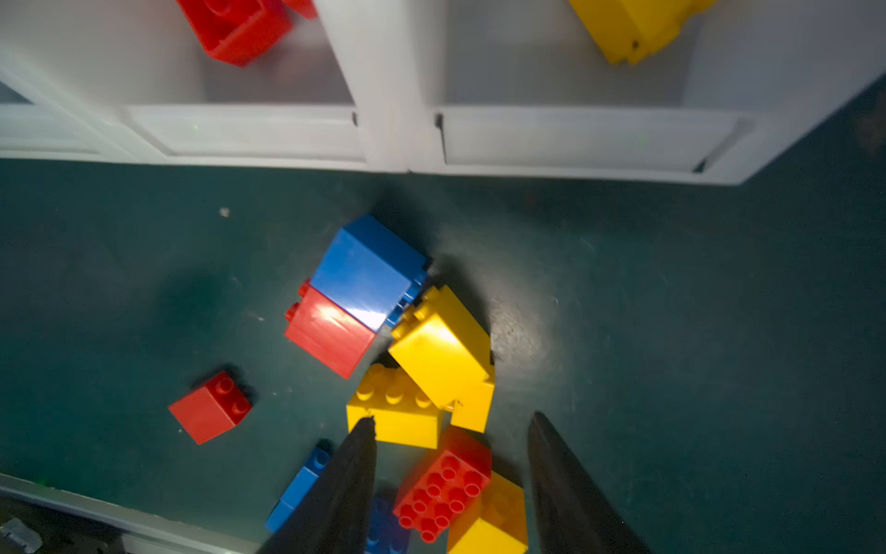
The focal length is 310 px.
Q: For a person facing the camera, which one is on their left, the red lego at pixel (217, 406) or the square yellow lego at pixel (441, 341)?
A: the square yellow lego
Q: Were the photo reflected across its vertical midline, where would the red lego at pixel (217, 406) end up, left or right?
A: right
